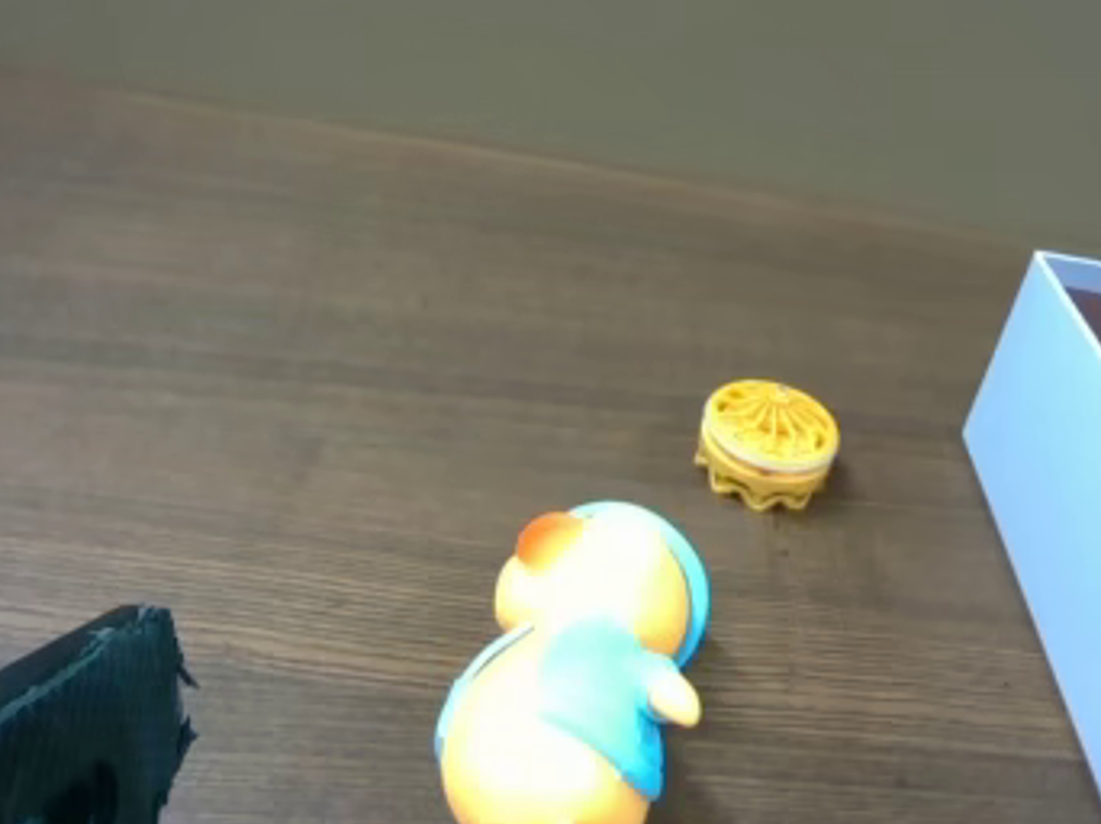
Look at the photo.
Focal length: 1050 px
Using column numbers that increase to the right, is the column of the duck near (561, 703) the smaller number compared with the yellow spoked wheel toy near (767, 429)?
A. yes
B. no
A. yes

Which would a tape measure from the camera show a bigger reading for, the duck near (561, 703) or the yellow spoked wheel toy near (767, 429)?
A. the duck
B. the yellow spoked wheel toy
B. the yellow spoked wheel toy

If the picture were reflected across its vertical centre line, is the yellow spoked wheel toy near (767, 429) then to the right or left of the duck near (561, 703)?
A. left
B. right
A. left

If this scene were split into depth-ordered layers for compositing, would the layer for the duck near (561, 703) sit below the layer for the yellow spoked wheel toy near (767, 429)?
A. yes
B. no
B. no

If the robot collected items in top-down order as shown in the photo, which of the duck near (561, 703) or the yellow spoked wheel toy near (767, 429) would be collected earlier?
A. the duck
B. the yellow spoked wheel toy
B. the yellow spoked wheel toy

